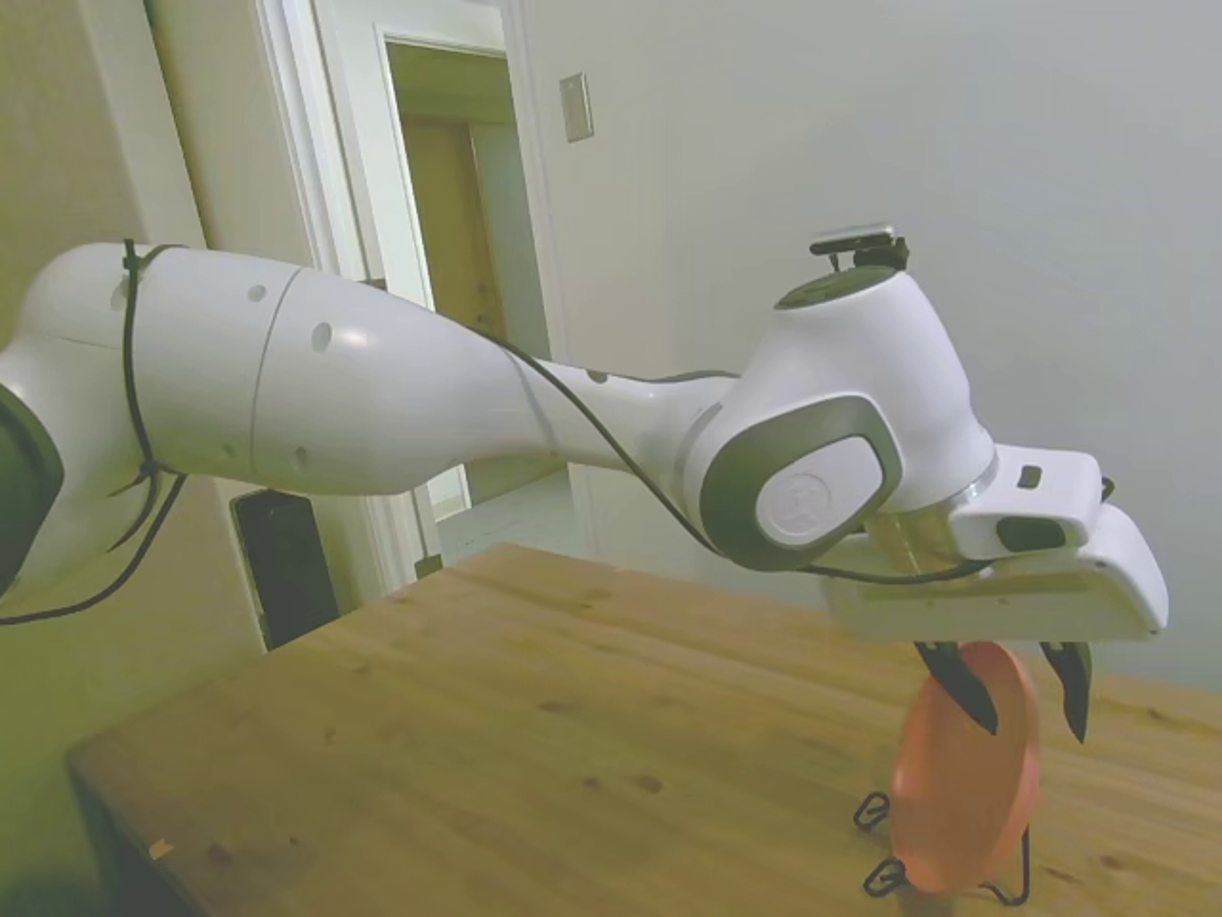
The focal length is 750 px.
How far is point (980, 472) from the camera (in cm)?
41.5
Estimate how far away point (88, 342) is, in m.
0.312
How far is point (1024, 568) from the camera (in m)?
0.434
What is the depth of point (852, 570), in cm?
50.2
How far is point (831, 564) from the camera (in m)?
0.510
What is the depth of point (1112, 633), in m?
0.424
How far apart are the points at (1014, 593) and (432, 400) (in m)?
0.352
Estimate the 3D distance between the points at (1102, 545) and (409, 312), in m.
0.374
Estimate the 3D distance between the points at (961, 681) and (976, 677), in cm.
2.1
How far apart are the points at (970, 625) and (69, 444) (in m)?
0.495
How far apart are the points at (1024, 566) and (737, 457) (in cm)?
18.9
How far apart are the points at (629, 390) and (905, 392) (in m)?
0.172
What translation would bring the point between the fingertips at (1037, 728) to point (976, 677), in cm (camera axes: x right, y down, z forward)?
-3.7, -3.2, 1.1
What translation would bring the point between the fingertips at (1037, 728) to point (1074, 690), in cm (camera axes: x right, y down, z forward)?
-0.4, -4.1, -4.7
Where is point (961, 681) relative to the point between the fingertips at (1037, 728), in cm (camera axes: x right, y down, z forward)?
-5.3, -3.3, -0.1
